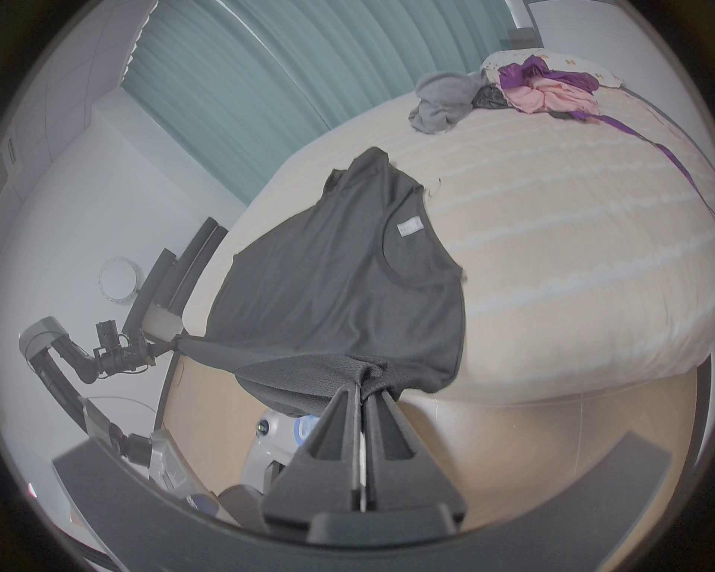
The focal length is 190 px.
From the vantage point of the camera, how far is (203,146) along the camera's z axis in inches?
62.65

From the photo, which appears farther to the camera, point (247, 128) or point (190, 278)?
point (190, 278)

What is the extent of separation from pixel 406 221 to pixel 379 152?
0.666ft

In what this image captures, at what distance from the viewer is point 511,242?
0.165 metres

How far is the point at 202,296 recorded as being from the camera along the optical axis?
64.9 centimetres

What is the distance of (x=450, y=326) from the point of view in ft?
0.526

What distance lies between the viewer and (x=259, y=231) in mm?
614

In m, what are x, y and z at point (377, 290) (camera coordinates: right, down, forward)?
(0.024, 0.005, 0.221)

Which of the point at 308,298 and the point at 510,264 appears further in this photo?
the point at 308,298

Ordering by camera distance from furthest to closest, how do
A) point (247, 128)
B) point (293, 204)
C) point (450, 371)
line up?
point (247, 128)
point (293, 204)
point (450, 371)

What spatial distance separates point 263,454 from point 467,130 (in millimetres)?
883

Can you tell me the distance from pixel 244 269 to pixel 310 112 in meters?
1.624

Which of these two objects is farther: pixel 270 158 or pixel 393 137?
pixel 270 158

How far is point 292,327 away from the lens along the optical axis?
9.96 inches

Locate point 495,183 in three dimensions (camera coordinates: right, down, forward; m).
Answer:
(0.190, -0.140, 0.209)

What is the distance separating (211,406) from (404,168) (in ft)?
5.406

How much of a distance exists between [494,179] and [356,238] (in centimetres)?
22.1

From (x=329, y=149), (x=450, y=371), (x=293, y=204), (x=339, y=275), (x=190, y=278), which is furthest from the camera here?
(x=190, y=278)

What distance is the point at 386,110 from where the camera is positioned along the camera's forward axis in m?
0.743

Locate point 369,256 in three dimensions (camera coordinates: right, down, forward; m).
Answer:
(0.016, -0.039, 0.253)

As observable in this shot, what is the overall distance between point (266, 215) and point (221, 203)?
2.256 m

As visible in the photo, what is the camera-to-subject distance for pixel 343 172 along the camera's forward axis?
422 millimetres

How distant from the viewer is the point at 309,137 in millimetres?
1467
